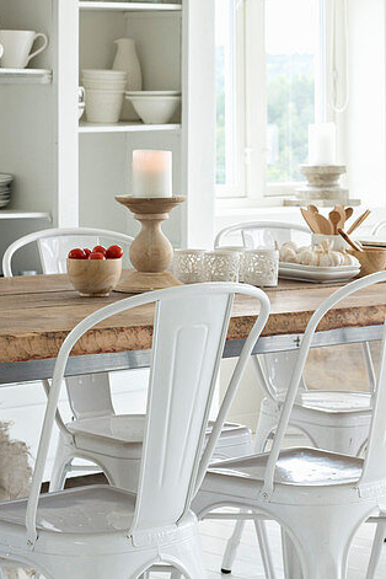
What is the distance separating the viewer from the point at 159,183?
10.4 feet

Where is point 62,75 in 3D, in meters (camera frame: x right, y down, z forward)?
(-0.40, -0.65, 4.64)

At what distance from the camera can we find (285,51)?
6068mm

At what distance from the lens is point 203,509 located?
2.94 metres

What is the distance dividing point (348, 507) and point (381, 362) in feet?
0.89

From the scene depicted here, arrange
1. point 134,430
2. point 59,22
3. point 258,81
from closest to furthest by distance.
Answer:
point 134,430, point 59,22, point 258,81

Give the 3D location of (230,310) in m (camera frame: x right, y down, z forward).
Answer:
(0.06, 0.03, 2.51)

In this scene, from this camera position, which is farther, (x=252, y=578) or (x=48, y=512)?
(x=252, y=578)

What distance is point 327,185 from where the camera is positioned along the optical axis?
5789 mm

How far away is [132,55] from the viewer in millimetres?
4859

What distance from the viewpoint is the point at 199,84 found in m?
4.94

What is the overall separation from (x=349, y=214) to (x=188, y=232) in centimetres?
125

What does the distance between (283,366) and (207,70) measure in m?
1.28

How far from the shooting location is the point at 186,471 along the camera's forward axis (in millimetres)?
2564

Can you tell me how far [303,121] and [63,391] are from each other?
7.11 ft

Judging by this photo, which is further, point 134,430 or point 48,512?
point 134,430

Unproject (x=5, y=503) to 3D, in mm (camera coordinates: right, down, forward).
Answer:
(-328, 373, 2731)

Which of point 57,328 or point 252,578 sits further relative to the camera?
point 252,578

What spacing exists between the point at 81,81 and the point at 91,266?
173 cm

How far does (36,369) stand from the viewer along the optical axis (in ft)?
8.65

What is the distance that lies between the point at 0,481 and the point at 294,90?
3.23m

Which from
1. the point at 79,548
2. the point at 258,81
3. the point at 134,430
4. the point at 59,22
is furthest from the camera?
the point at 258,81

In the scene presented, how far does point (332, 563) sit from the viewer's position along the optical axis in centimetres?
282
